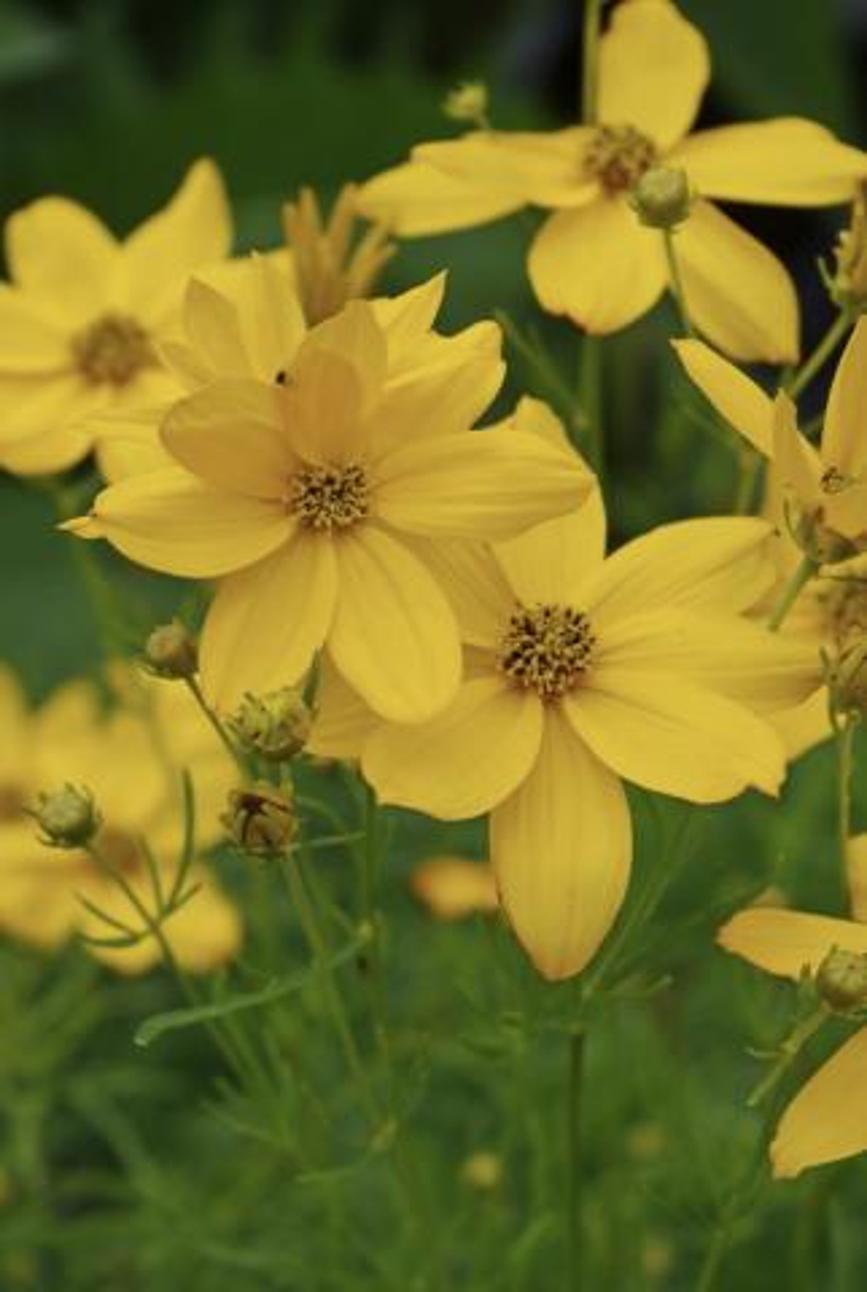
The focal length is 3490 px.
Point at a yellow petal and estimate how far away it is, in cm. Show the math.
Position in the image: (564, 854)
Edges: (556, 709), (558, 978)
Apparent size = sqrt((558 - 556)^2 + (978 - 709)^2) = 269 px
Physical size: about 2.5 cm
Depth = focal length * physical size / apparent size = 3490 * 2.5 / 269 = 32.4 cm
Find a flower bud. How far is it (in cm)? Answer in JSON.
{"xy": [273, 725], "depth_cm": 31.1}
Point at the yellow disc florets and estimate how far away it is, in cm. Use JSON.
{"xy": [547, 650], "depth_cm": 33.0}
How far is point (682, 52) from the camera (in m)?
0.40
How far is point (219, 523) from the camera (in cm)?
32.3
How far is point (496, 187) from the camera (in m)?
0.38
